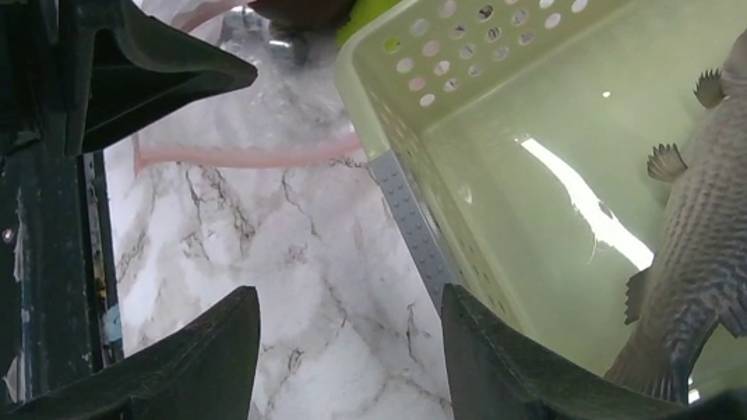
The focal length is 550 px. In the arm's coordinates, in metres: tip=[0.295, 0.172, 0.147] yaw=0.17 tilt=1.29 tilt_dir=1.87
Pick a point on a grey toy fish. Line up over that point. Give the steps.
Grey toy fish: pixel (735, 257)
Spot straight below the gripper: (471, 363)
Offset right in the picture ≈ 0.107 m
Offset up in the picture ≈ 0.021 m
Picture right, in the arm's axes = (cos(yaw), sin(yaw)) = (cos(0.17), sin(0.17)) = (0.986, 0.169)
Picture up, in the arm's axes = (-sin(yaw), cos(yaw)) = (-0.169, 0.986)
Move = offset right · picture right + offset up · picture up = 0.107 · (0.986, 0.169) + 0.021 · (-0.169, 0.986) = (0.102, 0.039) m
Target = tip + move = (0.295, 0.172) + (0.102, 0.039) = (0.397, 0.211) m
Distance to move = √(0.102² + 0.039²) = 0.109 m
Lined up to begin with (within 0.02 m)? 0.109 ≥ 0.02, so no
